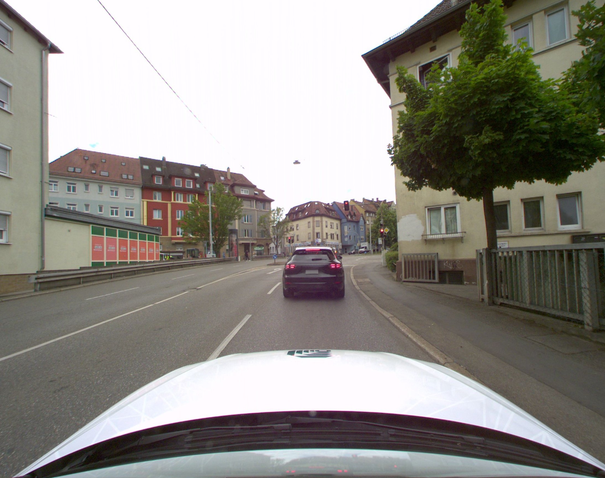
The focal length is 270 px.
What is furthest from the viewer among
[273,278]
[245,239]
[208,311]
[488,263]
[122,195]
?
[245,239]

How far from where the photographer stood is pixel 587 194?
26.3 ft

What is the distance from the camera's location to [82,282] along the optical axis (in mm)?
13554

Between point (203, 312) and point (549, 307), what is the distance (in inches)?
276

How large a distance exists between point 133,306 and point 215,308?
2.75 meters

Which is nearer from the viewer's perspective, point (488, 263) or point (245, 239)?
point (488, 263)

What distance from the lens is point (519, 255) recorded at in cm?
507

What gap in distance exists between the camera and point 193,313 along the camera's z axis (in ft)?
21.8

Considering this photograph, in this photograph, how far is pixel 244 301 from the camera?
795cm

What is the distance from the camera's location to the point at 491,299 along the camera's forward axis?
5.59 metres

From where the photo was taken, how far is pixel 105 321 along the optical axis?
6.03m

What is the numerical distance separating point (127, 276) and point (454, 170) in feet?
60.5

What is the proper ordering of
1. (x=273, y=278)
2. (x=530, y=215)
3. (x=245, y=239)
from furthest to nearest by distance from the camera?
(x=245, y=239), (x=273, y=278), (x=530, y=215)

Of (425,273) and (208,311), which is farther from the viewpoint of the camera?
(425,273)

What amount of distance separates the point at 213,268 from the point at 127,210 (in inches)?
1307

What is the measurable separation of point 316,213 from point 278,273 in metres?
59.0

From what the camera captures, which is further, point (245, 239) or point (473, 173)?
point (245, 239)

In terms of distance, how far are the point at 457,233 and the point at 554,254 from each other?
5825 millimetres

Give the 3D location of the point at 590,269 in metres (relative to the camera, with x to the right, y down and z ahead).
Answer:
(4.04, 0.42, 3.70)

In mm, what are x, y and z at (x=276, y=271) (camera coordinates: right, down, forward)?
(-1748, 2209, 18203)

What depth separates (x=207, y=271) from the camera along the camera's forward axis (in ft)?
66.6

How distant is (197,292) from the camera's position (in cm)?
997

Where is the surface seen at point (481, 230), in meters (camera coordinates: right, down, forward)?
(6.42, -0.31, 9.55)
